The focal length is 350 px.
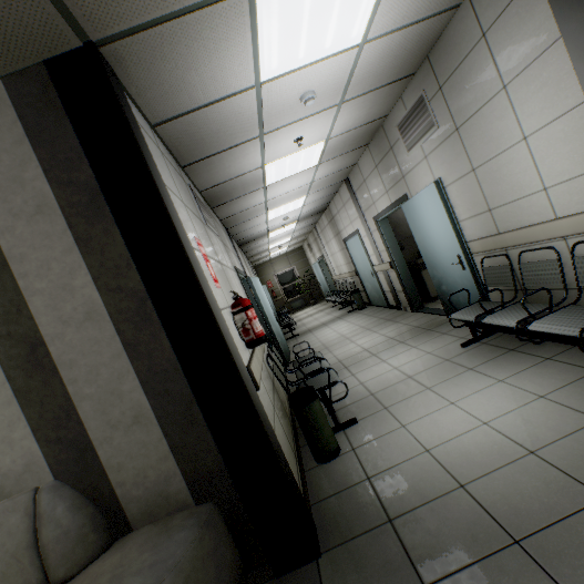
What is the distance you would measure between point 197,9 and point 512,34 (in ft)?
8.19

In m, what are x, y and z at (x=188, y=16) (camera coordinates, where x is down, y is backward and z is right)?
(-1.64, -2.14, -0.61)

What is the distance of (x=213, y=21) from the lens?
2.26 m

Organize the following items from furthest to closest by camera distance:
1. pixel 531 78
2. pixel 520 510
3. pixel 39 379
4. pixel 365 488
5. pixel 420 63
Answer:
1. pixel 420 63
2. pixel 531 78
3. pixel 365 488
4. pixel 39 379
5. pixel 520 510

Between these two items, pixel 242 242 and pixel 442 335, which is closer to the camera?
pixel 442 335

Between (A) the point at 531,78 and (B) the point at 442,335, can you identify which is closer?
(A) the point at 531,78

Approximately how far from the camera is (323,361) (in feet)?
15.5

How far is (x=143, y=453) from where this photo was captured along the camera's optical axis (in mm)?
2089

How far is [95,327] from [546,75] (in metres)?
3.70

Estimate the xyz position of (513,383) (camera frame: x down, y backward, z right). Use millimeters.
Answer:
(816, -3097, 1962)

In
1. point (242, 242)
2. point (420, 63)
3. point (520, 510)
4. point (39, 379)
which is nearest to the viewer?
point (520, 510)

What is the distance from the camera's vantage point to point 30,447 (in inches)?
80.9

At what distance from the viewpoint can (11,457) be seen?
2.05 metres

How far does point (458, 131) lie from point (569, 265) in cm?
184

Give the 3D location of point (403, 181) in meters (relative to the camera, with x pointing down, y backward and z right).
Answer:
(-1.75, -5.63, 1.78)

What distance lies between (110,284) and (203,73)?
1744mm

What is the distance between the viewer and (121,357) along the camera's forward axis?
2083 mm

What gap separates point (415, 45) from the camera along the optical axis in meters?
3.60

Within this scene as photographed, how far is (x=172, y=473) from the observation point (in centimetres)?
210

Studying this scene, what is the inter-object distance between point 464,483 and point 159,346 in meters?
2.08

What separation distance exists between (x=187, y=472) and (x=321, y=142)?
461 centimetres

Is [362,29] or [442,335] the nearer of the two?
[362,29]

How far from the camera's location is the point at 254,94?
128 inches
